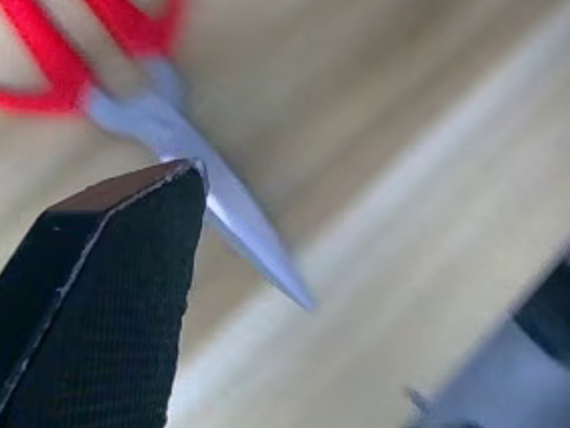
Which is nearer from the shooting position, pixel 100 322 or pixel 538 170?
pixel 100 322

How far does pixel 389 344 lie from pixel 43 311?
169mm

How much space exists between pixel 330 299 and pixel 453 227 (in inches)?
1.69

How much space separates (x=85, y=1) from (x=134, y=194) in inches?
6.76

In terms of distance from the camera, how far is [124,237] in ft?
0.272

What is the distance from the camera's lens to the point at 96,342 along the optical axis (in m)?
0.076

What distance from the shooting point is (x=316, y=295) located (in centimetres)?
23.3

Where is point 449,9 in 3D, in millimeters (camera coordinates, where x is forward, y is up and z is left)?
(257, 69, -55)

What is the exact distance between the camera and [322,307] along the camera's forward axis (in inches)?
9.16

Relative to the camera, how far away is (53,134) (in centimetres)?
23.7

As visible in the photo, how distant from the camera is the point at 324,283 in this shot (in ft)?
0.770

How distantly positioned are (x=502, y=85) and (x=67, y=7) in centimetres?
13.7

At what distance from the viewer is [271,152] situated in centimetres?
24.0

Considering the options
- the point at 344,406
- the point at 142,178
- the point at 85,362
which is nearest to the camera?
the point at 85,362

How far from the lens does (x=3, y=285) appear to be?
0.242 ft

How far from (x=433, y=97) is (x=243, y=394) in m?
0.105

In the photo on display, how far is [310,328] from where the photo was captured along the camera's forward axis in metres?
0.231

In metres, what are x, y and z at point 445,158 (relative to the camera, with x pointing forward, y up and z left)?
(0.247, 0.017, -0.050)

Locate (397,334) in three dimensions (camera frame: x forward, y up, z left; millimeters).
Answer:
(230, -34, -32)

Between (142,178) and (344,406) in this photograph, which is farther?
(344,406)

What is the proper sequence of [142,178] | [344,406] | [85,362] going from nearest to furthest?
[85,362] → [142,178] → [344,406]

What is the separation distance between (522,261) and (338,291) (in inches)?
2.19
